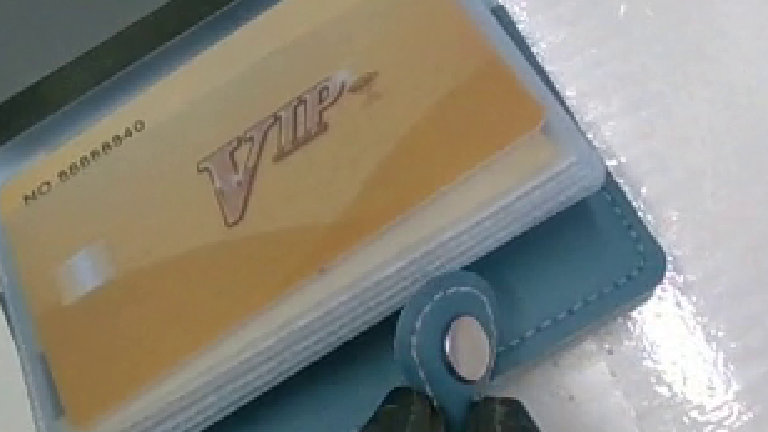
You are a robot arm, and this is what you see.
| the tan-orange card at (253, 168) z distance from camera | 5.9 inches |
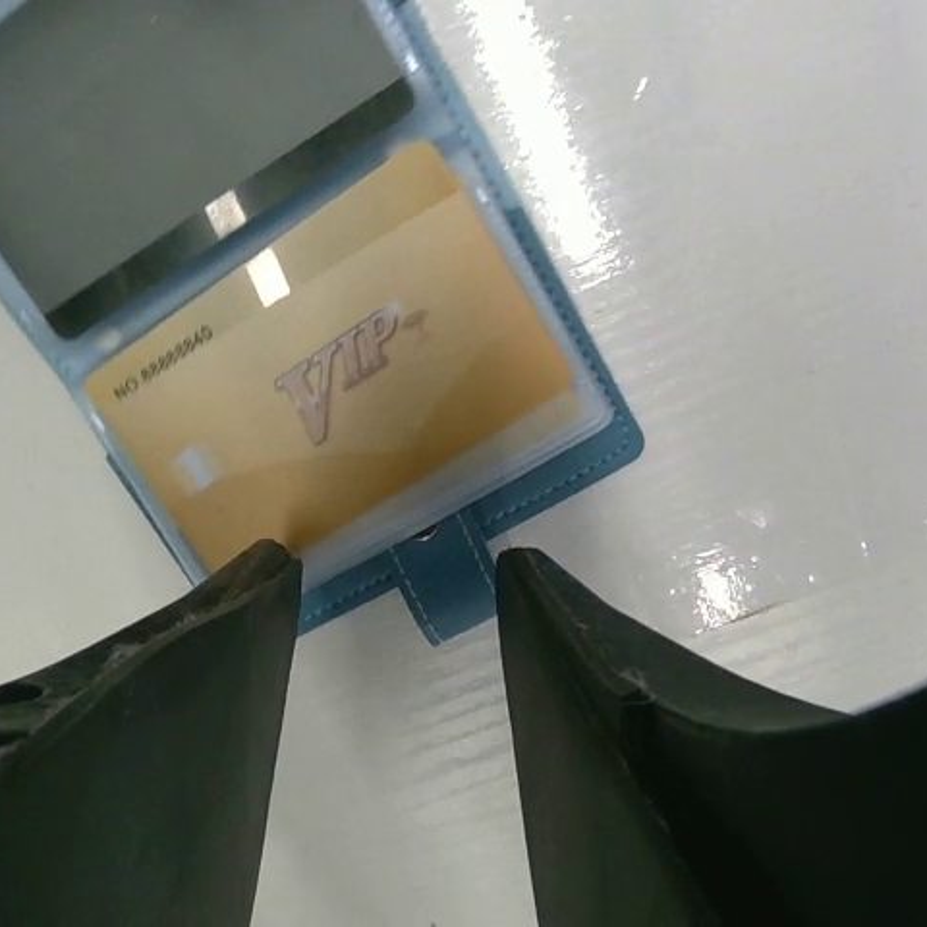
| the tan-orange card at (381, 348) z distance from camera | 5.6 inches |
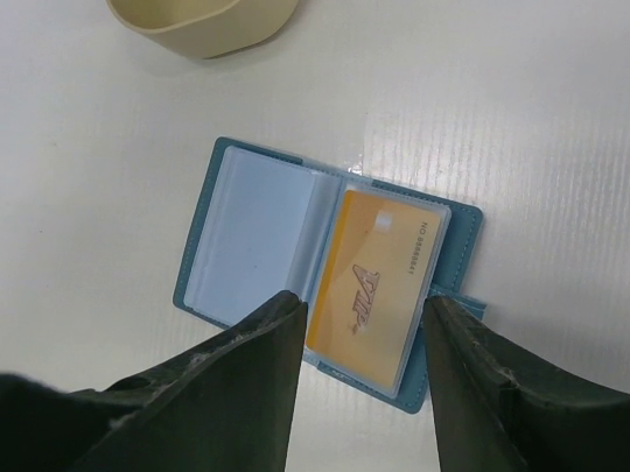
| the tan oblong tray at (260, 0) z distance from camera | 8.8 inches |
